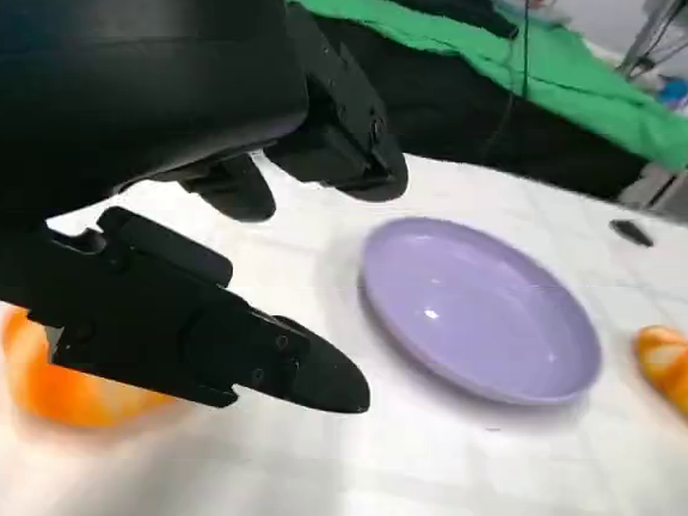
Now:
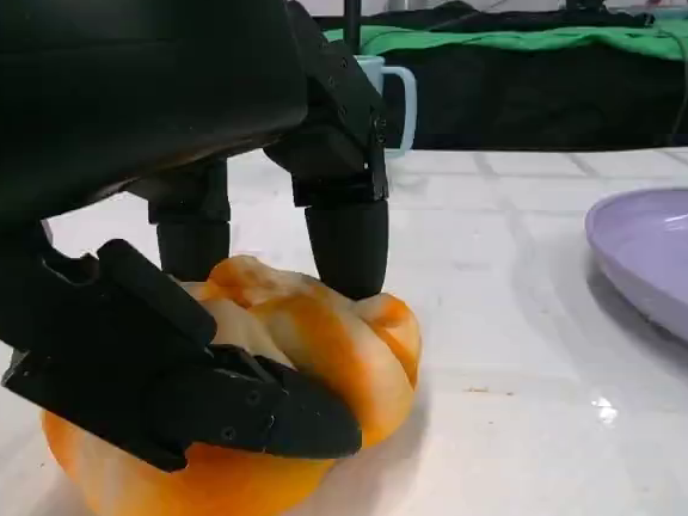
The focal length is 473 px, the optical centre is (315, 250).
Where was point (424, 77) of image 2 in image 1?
hidden
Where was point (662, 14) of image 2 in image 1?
[536, 18]
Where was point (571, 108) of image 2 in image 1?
[426, 103]
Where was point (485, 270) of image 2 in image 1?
[303, 252]
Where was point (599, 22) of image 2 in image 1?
[478, 20]
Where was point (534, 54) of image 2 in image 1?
[410, 51]
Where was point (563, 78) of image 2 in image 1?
[426, 78]
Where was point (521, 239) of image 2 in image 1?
[335, 230]
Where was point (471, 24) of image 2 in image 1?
out of view
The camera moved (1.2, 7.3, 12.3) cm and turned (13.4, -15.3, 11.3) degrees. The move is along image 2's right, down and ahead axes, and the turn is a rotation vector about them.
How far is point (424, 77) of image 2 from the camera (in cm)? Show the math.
Same point in image 1: hidden, so can't triangulate
Estimated depth ≈ 65.4 cm
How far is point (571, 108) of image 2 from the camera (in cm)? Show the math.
Same point in image 1: (426, 103)
Lens distortion: small
Corrected for the turn = (426, 103) rotated by (-13.4, 15.3, -11.3) degrees = (539, 178)
Disparity in y = 178 - 108 = 70 px
Pixels from centre = 178 - 250 = -72 px
Depth = (focal length · move down - pixels from centre · move ahead) / disparity = (473 · 7.3 - (-72) · 12.3) / 70 = (3452.9 - (-885.6)) / 70 = 4338.5 / 70 = 62.0 cm
